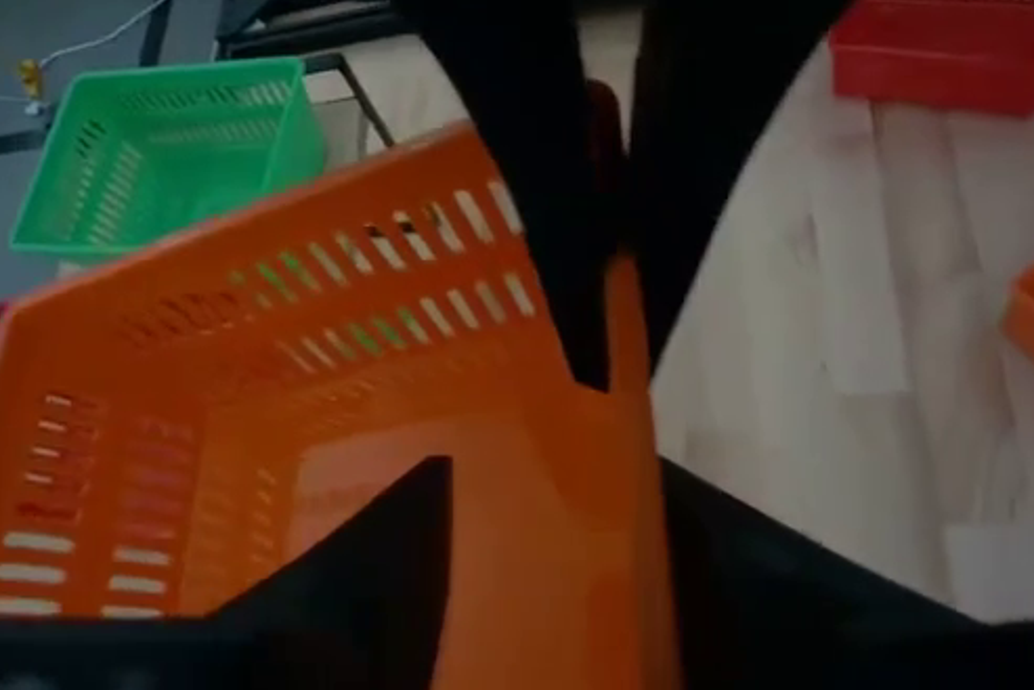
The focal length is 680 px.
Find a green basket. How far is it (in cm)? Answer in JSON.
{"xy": [189, 139], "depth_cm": 41.3}
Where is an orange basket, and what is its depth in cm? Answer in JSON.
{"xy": [223, 382], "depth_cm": 22.8}
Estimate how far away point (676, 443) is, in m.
0.428
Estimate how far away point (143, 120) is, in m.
0.403
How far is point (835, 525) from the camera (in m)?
0.393
